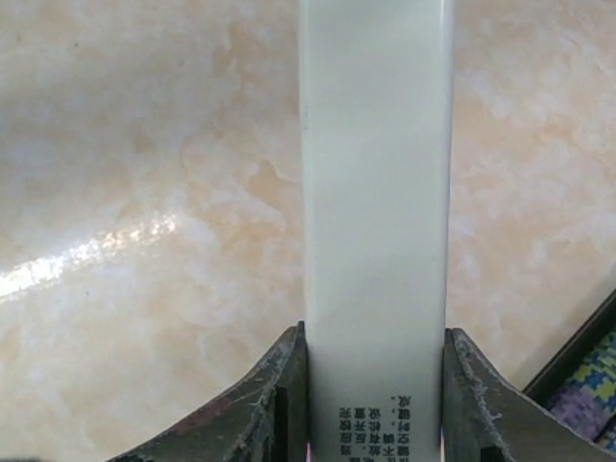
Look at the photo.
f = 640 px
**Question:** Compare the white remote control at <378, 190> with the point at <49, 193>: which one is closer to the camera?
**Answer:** The white remote control at <378, 190>

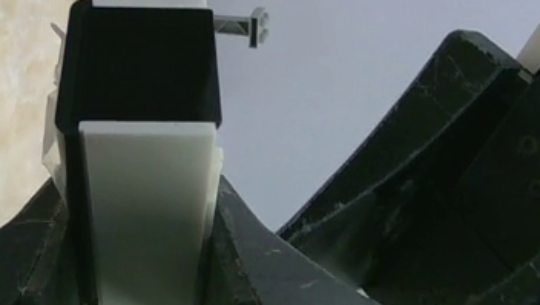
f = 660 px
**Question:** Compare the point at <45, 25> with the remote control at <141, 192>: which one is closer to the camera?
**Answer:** The remote control at <141, 192>

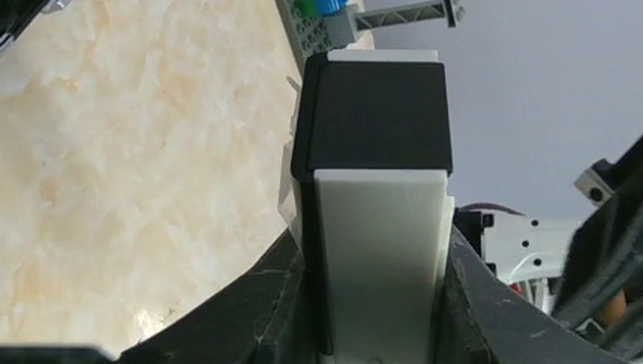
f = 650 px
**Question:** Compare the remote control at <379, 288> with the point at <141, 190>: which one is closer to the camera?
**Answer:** The remote control at <379, 288>

